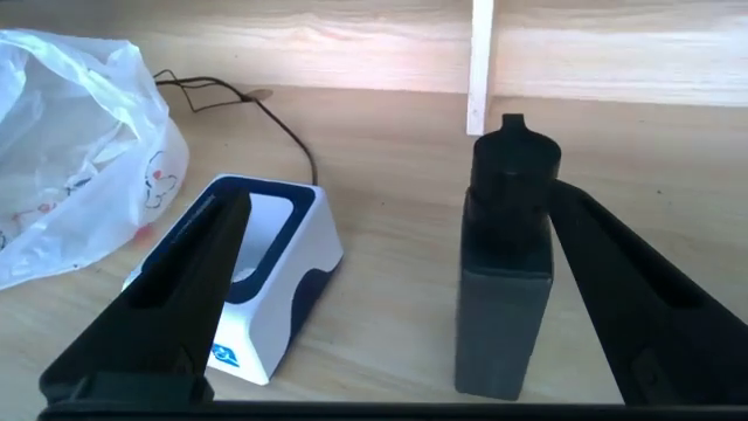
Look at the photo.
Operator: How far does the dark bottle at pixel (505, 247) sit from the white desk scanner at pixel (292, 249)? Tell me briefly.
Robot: Close to 125 mm.
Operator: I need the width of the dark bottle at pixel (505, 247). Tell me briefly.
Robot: Looks like 31 mm.
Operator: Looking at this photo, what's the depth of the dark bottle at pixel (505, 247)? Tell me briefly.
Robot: I'd say 139 mm.
